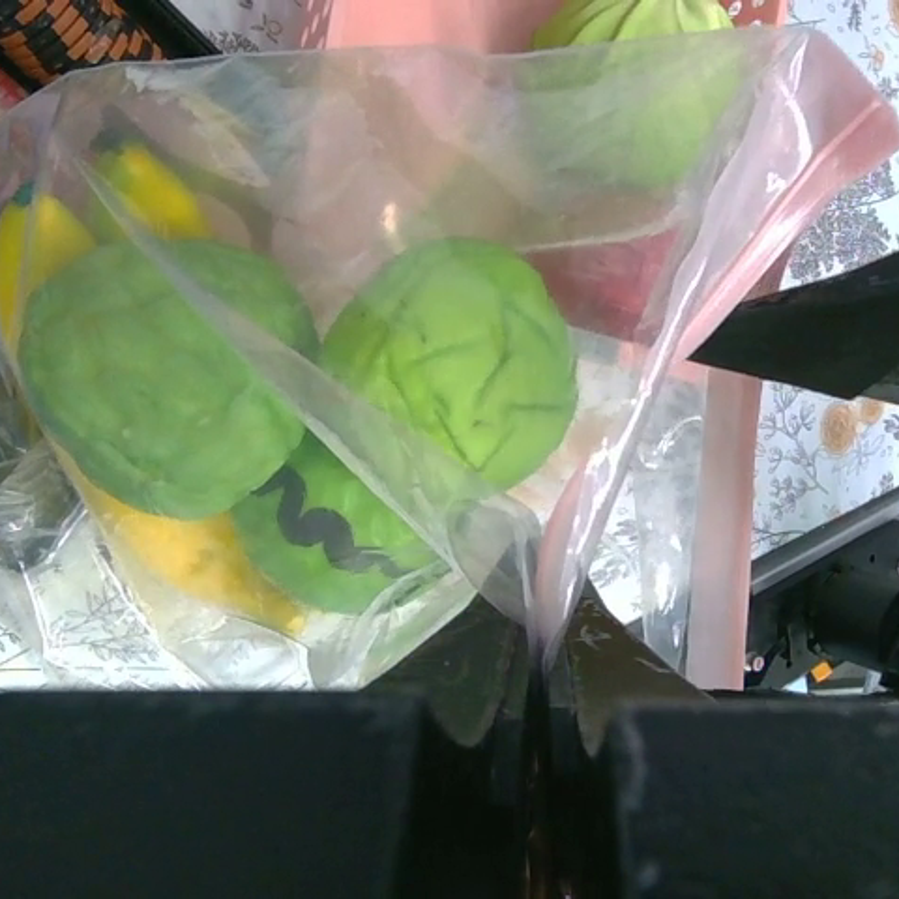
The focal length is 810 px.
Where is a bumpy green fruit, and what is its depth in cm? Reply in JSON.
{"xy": [160, 411], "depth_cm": 18.8}
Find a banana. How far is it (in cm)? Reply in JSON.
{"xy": [154, 191], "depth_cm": 20.0}
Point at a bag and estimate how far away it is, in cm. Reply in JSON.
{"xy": [281, 336], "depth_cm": 18.5}
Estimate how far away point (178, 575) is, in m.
0.219
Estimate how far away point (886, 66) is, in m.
0.562
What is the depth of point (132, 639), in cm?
32.7
